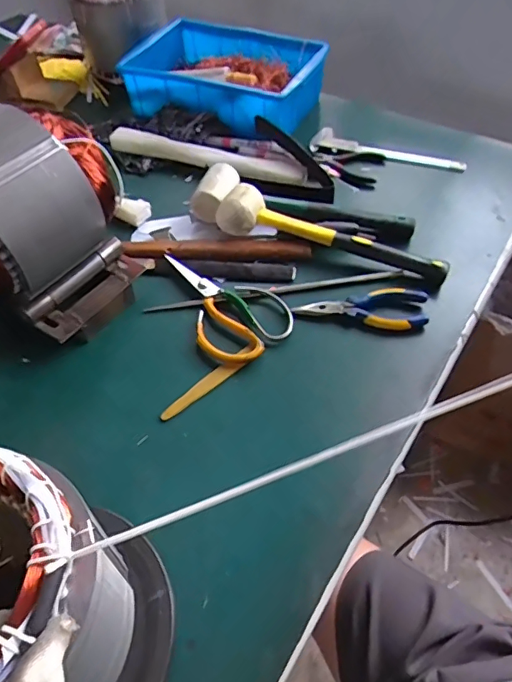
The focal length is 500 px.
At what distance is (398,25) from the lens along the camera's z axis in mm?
1036

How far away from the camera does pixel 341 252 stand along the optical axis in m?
0.628

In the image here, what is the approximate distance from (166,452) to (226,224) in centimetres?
30.7

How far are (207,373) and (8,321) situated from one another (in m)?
0.229

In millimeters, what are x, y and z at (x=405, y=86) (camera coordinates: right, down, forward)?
(331, -563, 1131)

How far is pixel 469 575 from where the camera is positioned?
3.585 ft

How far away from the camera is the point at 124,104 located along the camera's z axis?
904 mm

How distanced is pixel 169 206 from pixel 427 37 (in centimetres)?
60.5

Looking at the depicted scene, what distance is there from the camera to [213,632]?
36.9 centimetres

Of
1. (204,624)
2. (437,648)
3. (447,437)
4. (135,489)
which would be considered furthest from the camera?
(447,437)

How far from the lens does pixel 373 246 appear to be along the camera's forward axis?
2.011 ft

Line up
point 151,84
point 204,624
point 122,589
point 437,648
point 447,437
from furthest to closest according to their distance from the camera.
point 447,437, point 151,84, point 437,648, point 204,624, point 122,589

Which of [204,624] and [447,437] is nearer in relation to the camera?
[204,624]

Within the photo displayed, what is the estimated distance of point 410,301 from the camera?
1.902ft

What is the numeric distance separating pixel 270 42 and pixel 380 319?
0.597 metres

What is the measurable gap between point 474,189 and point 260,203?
342 millimetres

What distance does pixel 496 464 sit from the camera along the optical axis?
1235mm

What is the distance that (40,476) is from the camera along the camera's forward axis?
27.2 cm

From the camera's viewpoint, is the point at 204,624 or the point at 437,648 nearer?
the point at 204,624

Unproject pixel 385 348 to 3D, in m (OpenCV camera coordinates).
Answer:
(0.144, 0.009, 0.555)

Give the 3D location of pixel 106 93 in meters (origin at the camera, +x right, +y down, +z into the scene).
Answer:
(-0.275, -0.453, 0.945)

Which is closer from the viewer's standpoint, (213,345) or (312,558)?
(312,558)

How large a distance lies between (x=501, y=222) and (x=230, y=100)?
43.7 cm
